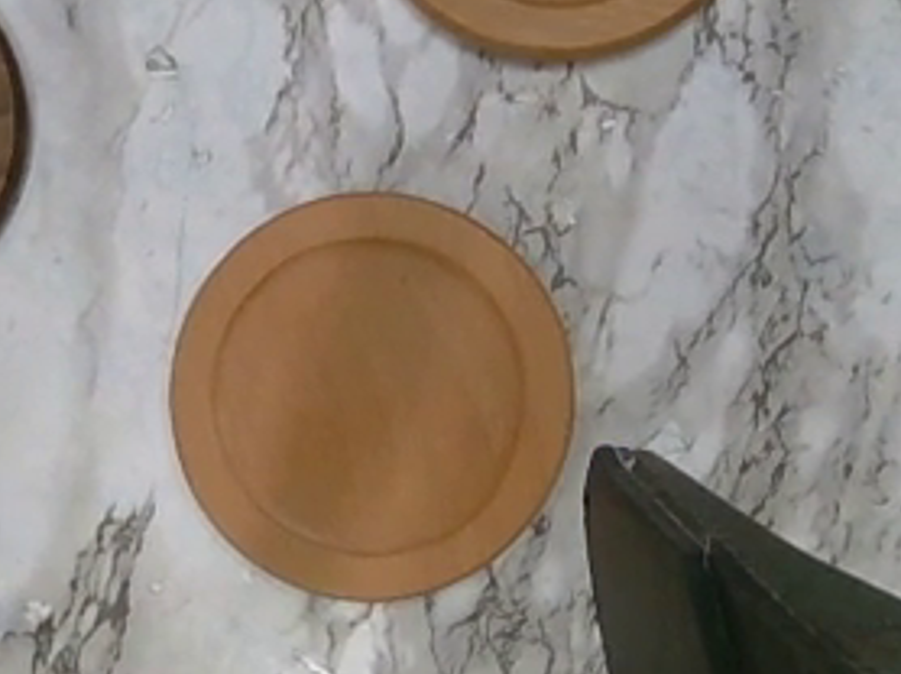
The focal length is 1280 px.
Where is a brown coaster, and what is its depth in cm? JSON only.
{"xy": [371, 367], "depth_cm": 28.3}
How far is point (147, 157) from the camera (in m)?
0.299
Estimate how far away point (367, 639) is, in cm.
28.5
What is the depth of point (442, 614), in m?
0.283
